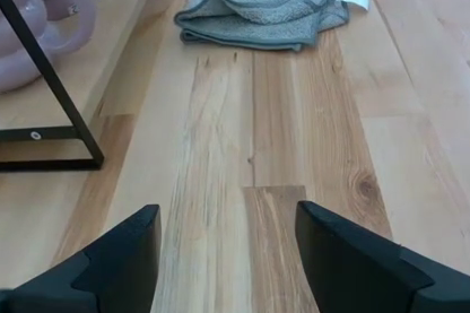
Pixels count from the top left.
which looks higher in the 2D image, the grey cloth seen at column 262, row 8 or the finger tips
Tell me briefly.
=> The grey cloth seen at column 262, row 8 is higher in the 2D image.
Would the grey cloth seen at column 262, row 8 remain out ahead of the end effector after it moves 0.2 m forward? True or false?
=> true
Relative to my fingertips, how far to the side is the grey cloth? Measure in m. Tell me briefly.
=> That's 0.058 m to the right.
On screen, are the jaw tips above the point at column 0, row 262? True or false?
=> True.
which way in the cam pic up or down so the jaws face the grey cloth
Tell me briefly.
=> I'd say up.
